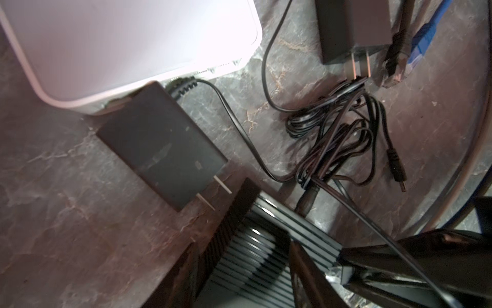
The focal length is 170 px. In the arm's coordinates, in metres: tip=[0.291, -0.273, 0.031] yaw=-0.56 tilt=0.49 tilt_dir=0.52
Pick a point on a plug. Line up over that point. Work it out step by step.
Plug: at (397, 168)
Going straight down, the gripper lands at: (242, 253)
Error right in the image ≈ 0.139 m
Error up in the image ≈ 0.035 m
Image right, in the arm's axes = (cos(yaw), sin(yaw)) = (cos(-0.56), sin(-0.56)) = (0.847, -0.531)
Image up, in the arm's axes = (-sin(yaw), cos(yaw)) = (0.531, 0.847)
Move = error right · image right + error up · image up = 0.139 · (0.847, -0.531) + 0.035 · (0.531, 0.847) = (0.136, -0.044) m
New position = tip + move = (0.291, -0.273) + (0.136, -0.044) = (0.427, -0.317) m
Length of the move = √(0.136² + (-0.044)²) = 0.143 m
Lined up already (within 0.02 m)? 0.143 ≥ 0.02, so no
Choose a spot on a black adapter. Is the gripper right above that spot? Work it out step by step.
Black adapter: at (354, 25)
Going straight down, the gripper lands at: (242, 253)
Error right in the image ≈ 0.069 m
Error up in the image ≈ 0.121 m
Image right, in the arm's axes = (cos(yaw), sin(yaw)) = (cos(-0.56), sin(-0.56)) = (0.847, -0.531)
Image up, in the arm's axes = (-sin(yaw), cos(yaw)) = (0.531, 0.847)
Move = error right · image right + error up · image up = 0.069 · (0.847, -0.531) + 0.121 · (0.531, 0.847) = (0.123, 0.066) m
New position = tip + move = (0.291, -0.273) + (0.123, 0.066) = (0.414, -0.207) m
Length of the move = √(0.123² + 0.066²) = 0.140 m
Lined up (within 0.02 m)? 0.140 ≥ 0.02, so no
